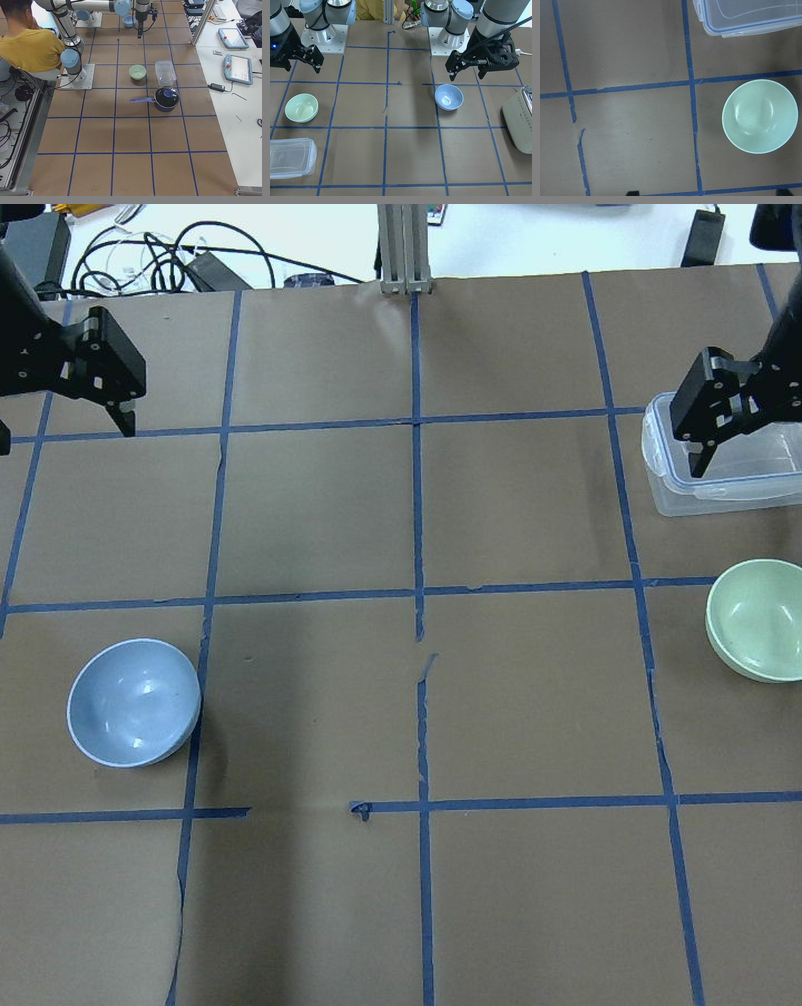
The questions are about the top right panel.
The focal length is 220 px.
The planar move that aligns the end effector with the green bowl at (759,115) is 12.8 centimeters right and 2.2 centimeters up.
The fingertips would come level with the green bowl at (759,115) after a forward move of 29.5 centimeters.
